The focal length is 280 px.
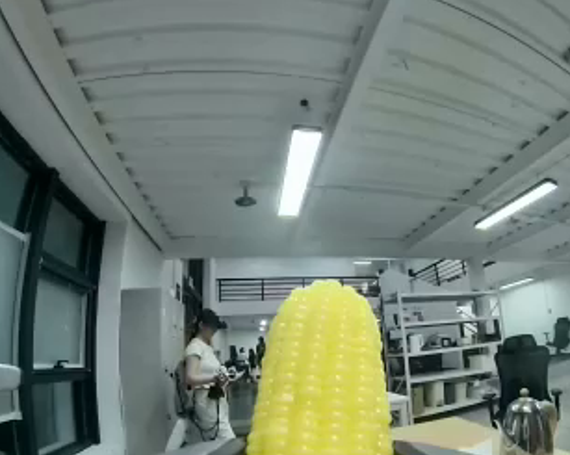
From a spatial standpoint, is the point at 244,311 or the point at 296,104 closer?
the point at 296,104

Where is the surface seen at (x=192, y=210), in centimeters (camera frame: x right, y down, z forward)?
(-111.1, -22.2, 341.2)

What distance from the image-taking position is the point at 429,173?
278.7 cm

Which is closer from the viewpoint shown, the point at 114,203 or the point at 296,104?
the point at 296,104

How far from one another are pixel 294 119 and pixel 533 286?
535.2cm

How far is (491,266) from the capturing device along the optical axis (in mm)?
4405

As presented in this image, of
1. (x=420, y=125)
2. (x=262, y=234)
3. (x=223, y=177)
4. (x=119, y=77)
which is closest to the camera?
(x=119, y=77)

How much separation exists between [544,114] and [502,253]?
3221 mm

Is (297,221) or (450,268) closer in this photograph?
(297,221)

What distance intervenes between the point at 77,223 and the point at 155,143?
1206 millimetres

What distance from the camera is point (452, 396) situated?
3.018 m

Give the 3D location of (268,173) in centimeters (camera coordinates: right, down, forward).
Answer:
(-16.5, -52.8, 282.5)

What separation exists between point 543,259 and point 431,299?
251.7cm

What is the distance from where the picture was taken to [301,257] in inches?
164.57

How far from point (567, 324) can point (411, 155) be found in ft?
14.661

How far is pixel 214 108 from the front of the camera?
6.831 ft

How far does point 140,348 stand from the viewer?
7.634ft

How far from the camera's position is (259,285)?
17.355 ft

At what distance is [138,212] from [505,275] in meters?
5.867

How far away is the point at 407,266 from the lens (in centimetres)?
533.0

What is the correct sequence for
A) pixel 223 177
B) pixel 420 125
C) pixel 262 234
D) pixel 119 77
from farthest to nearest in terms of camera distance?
pixel 262 234 > pixel 223 177 > pixel 420 125 > pixel 119 77

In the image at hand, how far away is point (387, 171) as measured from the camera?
2812mm

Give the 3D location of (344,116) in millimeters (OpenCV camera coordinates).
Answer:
(386, -771, 1910)
